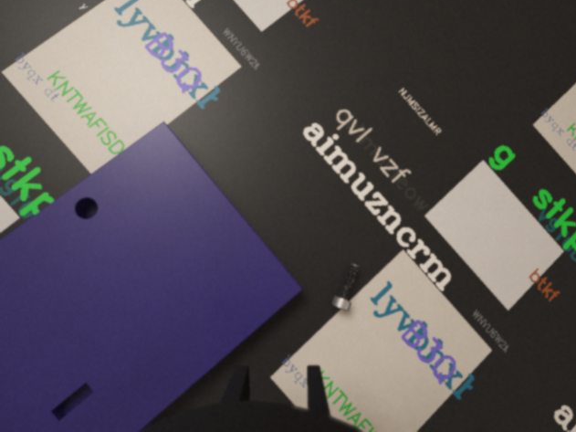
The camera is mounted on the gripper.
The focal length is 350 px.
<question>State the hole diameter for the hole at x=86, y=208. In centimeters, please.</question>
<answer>1.1</answer>
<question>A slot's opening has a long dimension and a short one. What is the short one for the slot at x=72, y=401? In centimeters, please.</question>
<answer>0.6</answer>
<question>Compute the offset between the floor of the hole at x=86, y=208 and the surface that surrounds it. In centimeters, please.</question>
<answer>1.0</answer>
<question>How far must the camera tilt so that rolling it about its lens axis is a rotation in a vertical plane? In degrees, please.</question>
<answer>83</answer>
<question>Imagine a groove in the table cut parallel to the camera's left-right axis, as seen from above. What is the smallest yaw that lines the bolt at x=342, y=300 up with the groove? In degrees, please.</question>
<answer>69</answer>
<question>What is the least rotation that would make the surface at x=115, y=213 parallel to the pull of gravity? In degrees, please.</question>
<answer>90</answer>
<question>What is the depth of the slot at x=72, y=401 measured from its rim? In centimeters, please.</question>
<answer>0.6</answer>
